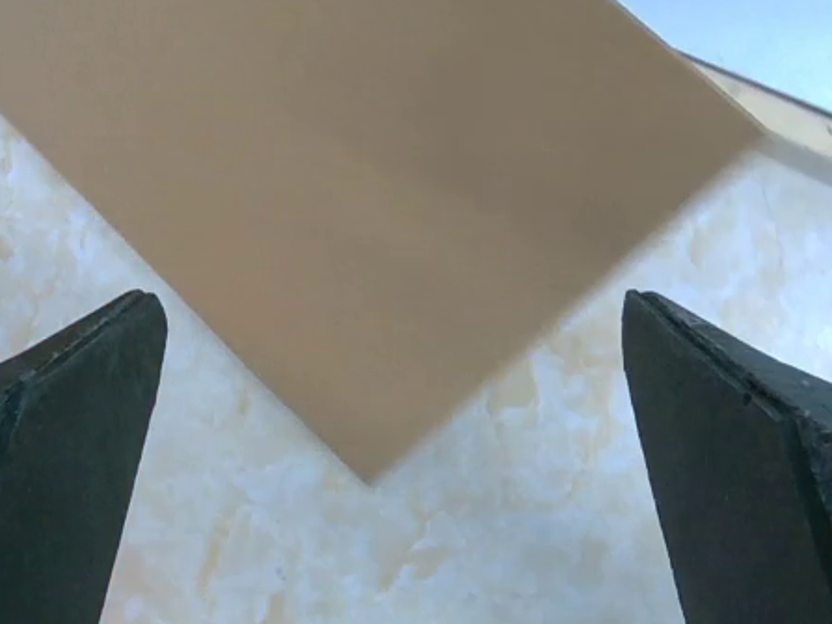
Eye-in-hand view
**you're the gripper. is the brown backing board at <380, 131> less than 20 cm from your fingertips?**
yes

